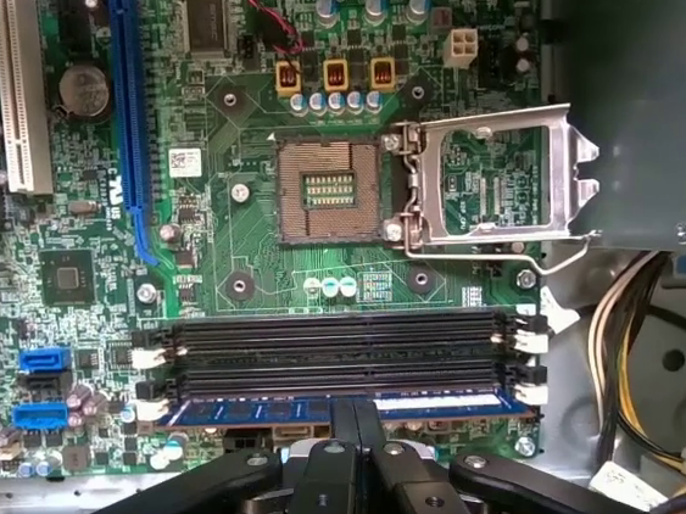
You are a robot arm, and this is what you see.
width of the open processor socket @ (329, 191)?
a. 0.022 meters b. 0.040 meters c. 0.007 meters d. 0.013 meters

b

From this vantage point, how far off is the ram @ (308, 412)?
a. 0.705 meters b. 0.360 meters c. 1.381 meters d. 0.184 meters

d

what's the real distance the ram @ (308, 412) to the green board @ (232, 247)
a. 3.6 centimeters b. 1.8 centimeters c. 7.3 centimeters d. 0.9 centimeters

c

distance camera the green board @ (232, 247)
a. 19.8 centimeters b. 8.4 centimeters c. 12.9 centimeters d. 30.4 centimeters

a

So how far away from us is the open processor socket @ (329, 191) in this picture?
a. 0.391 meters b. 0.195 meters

b

